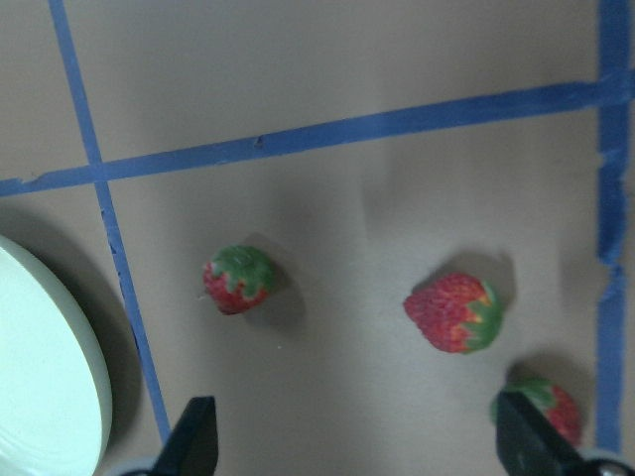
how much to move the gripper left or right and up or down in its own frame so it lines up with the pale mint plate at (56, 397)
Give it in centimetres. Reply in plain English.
To center the pale mint plate at (56, 397) on the tool axis, the gripper moves 18.7 cm left and 6.0 cm down.
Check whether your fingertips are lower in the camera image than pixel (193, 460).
No.
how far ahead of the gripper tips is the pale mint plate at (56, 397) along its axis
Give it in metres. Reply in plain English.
The forward distance from the fingertips along the approach axis to the pale mint plate at (56, 397) is 0.134 m.
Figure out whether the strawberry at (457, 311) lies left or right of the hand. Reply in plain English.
Measured against the claw, the strawberry at (457, 311) lies right.
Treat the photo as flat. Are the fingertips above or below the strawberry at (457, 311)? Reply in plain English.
The fingertips appear below the strawberry at (457, 311) in the photo.
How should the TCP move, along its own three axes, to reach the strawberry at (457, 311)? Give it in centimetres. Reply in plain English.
The TCP reaches the strawberry at (457, 311) after a tool-frame translation of 3.8 cm right, 3.1 cm up and 1.2 cm forward.
